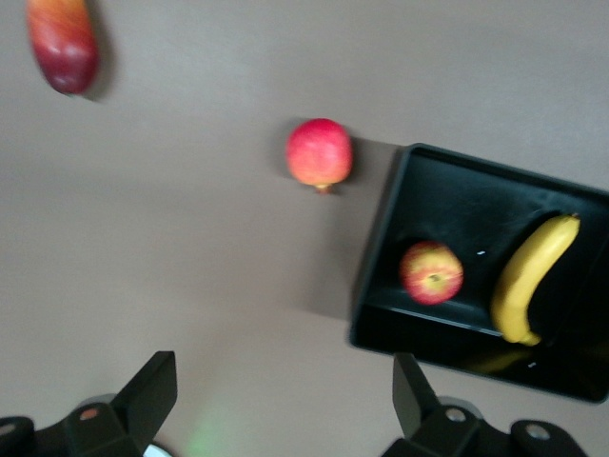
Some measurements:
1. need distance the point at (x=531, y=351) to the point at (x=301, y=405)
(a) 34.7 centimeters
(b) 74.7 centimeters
a
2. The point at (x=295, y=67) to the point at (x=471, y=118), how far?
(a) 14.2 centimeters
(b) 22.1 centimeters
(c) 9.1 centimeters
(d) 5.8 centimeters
b
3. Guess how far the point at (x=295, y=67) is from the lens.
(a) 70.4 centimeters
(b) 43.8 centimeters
b
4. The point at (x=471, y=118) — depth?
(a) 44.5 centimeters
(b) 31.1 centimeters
a
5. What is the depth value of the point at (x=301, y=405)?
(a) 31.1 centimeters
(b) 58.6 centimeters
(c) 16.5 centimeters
b
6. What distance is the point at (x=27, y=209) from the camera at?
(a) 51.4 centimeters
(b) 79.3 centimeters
a
